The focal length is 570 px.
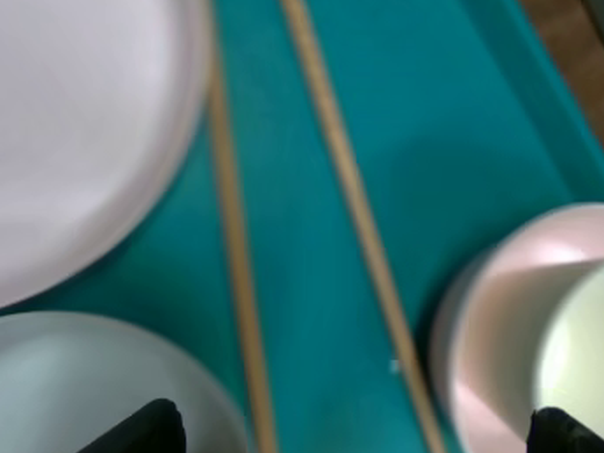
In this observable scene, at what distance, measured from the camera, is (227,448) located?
0.625 ft

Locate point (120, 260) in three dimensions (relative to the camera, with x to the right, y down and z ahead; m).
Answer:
(-0.067, 0.013, 0.219)

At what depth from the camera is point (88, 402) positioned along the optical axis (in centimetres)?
21.2

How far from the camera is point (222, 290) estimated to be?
224mm

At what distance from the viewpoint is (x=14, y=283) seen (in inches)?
7.97

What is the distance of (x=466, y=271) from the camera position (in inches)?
9.08

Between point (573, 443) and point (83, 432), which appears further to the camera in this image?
point (83, 432)

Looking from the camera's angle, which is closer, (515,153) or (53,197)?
(53,197)

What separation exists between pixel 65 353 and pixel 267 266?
77mm

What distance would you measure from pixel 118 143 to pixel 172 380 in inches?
3.47

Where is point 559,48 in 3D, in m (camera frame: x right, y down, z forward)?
(0.119, -0.082, 0.253)

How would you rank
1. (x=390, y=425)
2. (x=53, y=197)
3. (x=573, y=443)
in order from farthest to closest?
(x=390, y=425)
(x=53, y=197)
(x=573, y=443)

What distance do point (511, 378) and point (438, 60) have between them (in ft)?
0.45

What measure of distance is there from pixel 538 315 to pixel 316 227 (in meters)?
0.09

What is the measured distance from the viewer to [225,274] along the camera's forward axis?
0.22 meters

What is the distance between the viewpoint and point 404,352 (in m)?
0.23

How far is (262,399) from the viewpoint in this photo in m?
0.22

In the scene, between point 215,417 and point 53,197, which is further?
point 53,197

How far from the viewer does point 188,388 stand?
0.20m

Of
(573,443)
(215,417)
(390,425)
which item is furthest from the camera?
(390,425)

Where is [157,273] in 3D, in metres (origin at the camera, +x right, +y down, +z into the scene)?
(-0.054, 0.018, 0.220)

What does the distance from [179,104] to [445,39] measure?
116 mm

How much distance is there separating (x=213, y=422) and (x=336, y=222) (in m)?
0.09
